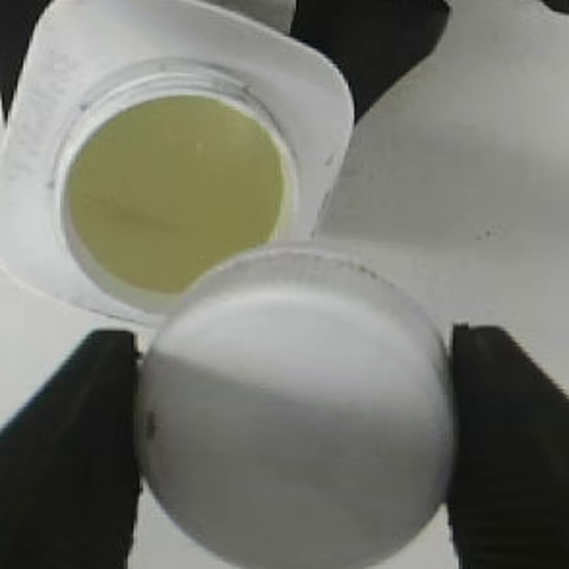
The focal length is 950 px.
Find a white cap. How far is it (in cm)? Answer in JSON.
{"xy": [297, 411], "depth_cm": 11.0}
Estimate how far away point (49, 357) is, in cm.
27.6
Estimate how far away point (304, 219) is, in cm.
17.7
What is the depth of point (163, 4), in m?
0.165
